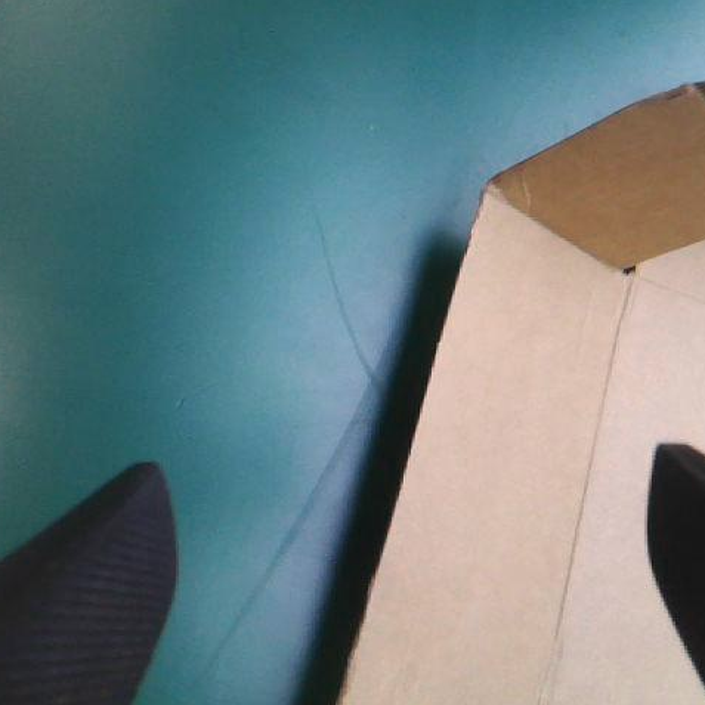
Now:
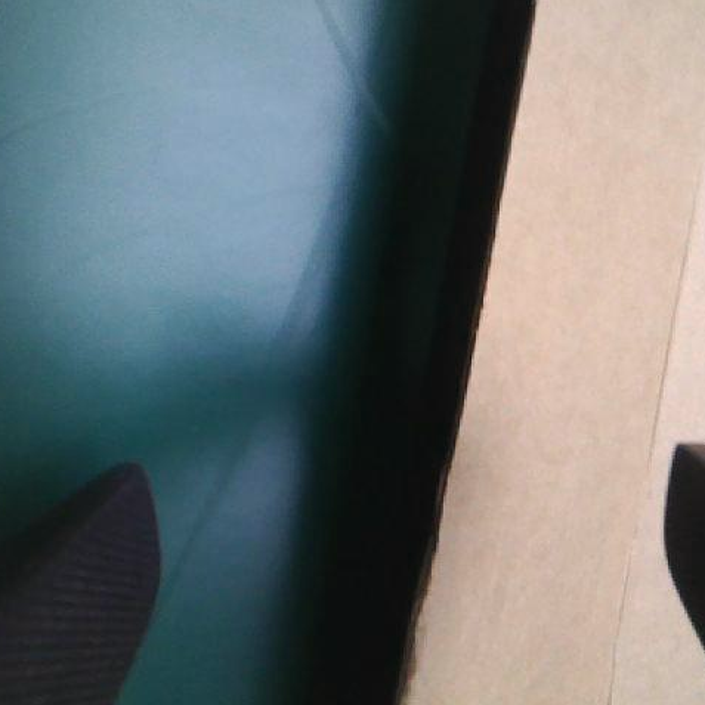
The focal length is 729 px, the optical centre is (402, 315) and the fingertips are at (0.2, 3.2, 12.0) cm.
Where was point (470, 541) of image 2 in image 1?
[389, 634]
